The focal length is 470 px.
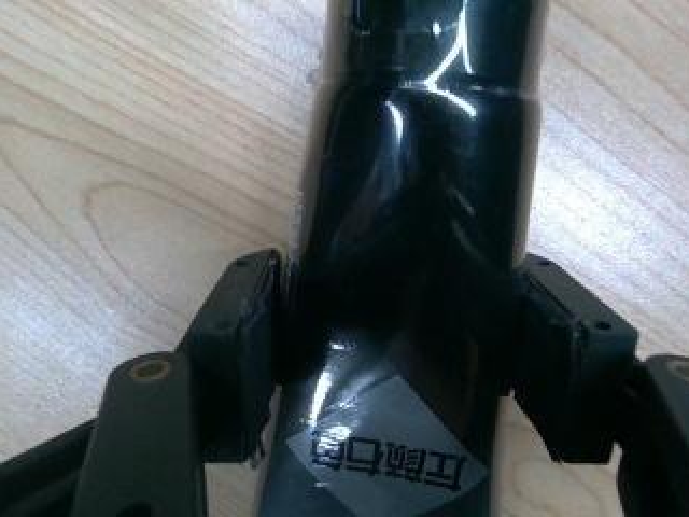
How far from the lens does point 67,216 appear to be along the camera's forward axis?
0.11m

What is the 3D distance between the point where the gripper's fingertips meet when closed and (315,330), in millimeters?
38

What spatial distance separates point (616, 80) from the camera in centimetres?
10.4

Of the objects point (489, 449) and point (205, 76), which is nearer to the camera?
point (489, 449)

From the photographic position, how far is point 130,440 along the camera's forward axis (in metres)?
0.05

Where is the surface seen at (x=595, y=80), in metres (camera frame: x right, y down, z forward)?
(0.056, -0.040, 0.104)

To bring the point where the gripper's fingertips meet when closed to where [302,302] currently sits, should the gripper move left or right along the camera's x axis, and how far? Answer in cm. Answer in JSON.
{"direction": "left", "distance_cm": 1.7}

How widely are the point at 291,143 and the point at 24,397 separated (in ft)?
0.29

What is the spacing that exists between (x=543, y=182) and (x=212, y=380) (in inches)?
3.24

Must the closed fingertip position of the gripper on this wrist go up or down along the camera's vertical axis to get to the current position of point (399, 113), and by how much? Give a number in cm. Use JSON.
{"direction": "up", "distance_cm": 2.8}

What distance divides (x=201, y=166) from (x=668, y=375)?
96 mm

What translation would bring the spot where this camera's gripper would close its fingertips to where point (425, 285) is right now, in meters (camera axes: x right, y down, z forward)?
(0.003, -0.002, -0.040)

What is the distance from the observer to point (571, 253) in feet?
0.35

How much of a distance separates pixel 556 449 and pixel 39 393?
114 mm

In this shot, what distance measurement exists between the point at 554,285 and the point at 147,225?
87mm

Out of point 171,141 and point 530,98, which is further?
point 171,141

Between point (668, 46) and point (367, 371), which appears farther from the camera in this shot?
point (668, 46)

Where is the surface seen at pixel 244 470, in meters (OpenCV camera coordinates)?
(-0.020, 0.043, 0.095)

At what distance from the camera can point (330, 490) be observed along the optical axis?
7.8 centimetres

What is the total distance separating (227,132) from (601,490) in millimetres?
123

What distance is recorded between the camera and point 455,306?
0.241 feet

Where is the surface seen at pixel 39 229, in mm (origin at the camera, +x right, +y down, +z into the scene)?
(-71, -7, 109)

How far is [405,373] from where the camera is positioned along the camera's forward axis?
75 mm

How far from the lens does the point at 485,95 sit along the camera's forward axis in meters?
0.07

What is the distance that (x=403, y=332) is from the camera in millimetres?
74
